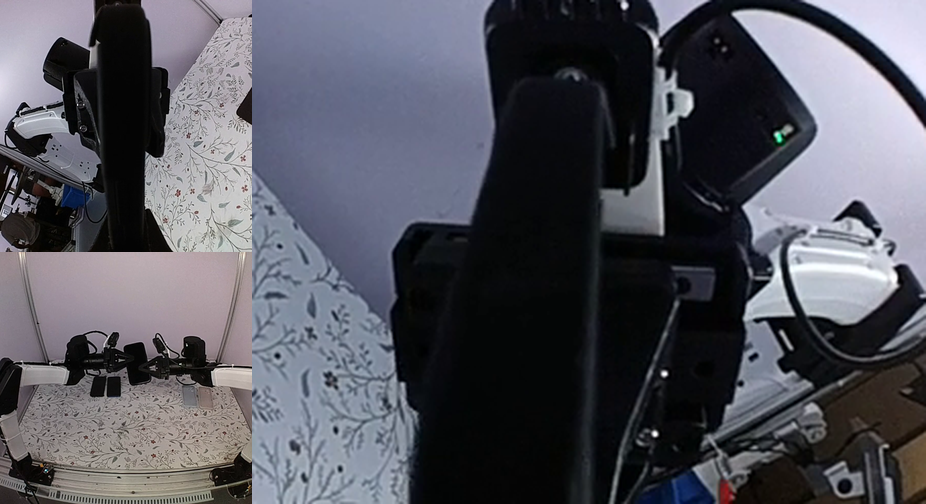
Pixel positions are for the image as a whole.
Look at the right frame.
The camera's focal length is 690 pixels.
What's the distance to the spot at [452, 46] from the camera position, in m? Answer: About 0.636 meters.
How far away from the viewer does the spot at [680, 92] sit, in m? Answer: About 0.238 meters.
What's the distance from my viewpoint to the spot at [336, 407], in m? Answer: About 0.550 meters.
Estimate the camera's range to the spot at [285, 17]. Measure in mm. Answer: About 600 millimeters.
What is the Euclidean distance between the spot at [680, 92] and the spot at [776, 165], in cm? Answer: About 4.9 centimeters.
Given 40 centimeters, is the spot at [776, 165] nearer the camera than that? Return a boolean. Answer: True
